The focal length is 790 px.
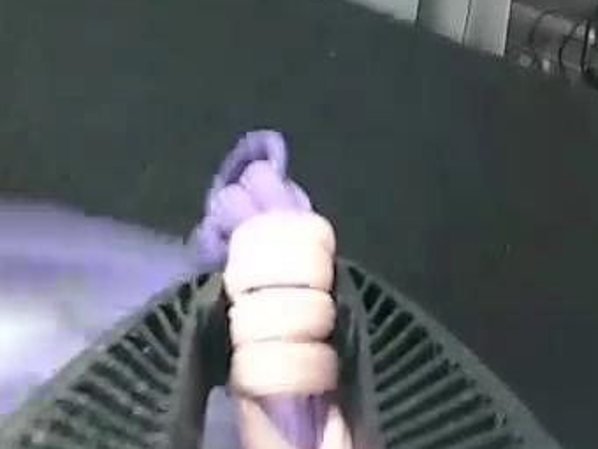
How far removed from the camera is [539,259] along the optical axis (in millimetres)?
381

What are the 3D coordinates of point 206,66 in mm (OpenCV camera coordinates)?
(-49, -84, 419)

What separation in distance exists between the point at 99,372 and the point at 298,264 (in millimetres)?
35

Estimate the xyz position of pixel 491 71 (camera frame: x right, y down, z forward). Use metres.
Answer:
(0.106, -0.084, 0.425)

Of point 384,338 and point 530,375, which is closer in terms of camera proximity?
point 384,338

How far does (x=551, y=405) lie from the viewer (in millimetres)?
352

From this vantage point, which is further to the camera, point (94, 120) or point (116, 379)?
point (94, 120)

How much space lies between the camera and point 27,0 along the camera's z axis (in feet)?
1.419

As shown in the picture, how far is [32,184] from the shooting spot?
0.389 m

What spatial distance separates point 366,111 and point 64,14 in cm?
17.1

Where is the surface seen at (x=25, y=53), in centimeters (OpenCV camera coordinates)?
(-14.2, -8.9, 41.8)

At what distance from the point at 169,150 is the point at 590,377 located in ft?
0.742

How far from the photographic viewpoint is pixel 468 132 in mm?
408

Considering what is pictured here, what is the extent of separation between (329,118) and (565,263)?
13.8cm

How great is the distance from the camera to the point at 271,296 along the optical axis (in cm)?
12.5

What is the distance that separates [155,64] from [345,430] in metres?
0.332

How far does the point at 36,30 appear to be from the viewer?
0.425 m

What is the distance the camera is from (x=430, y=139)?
0.406 m

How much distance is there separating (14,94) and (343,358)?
1.100 ft

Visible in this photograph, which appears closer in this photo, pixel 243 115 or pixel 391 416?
pixel 391 416

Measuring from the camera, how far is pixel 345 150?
1.318ft
